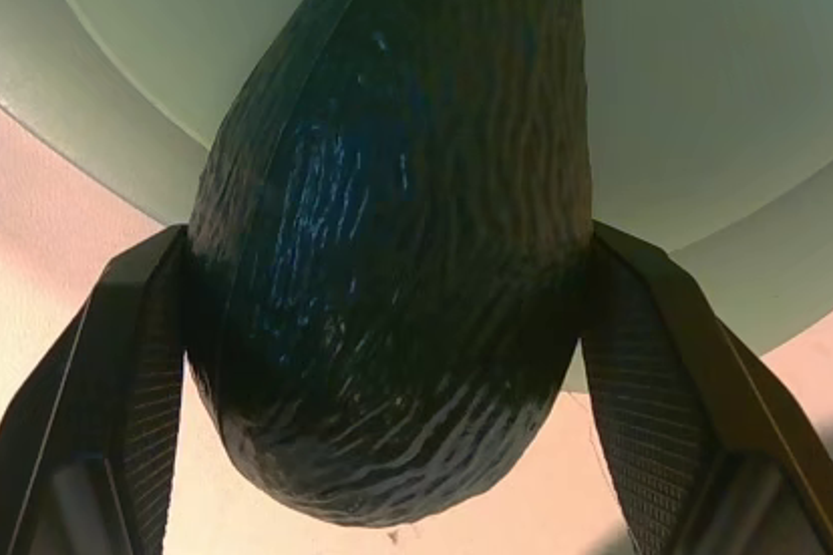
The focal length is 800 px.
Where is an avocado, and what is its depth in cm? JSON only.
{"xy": [393, 216], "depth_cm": 9.5}
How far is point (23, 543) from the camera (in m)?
0.070
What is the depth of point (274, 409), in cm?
10.3
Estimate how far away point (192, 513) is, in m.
0.195
